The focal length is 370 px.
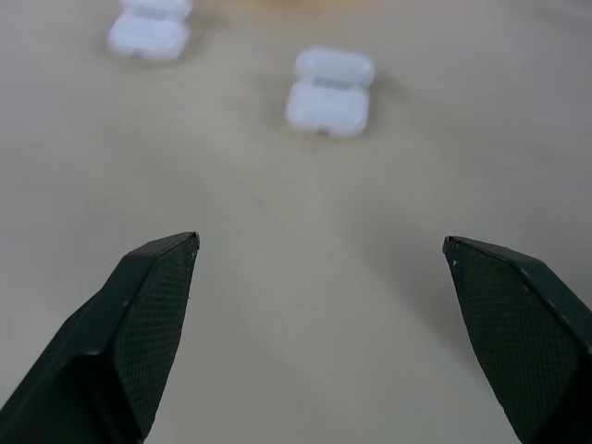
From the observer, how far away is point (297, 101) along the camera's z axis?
234 mm

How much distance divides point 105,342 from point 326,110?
7.86 inches

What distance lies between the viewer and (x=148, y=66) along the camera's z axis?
276 mm

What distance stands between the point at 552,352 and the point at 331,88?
0.207 m

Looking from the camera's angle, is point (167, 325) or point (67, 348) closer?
point (67, 348)

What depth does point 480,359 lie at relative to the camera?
0.081m

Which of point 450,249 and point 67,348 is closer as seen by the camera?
point 67,348

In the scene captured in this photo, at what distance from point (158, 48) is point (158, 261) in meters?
0.236

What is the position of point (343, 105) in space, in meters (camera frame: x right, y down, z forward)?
(0.032, -0.074, 0.229)

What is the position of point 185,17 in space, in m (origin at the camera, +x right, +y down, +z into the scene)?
(-0.079, -0.154, 0.268)

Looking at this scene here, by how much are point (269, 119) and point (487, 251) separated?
0.193 metres

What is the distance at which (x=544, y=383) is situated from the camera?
0.062 meters

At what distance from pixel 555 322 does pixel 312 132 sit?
20.0 cm

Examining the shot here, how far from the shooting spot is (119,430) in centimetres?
6.2

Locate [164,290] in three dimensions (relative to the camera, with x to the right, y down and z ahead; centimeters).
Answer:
(-2.6, 1.4, 7.5)

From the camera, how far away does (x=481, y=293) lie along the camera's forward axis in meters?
0.082

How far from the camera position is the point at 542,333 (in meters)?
0.063

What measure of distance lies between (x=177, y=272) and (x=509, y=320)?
0.233 feet

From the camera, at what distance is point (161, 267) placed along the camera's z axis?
0.243 feet

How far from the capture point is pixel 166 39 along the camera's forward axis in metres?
0.259
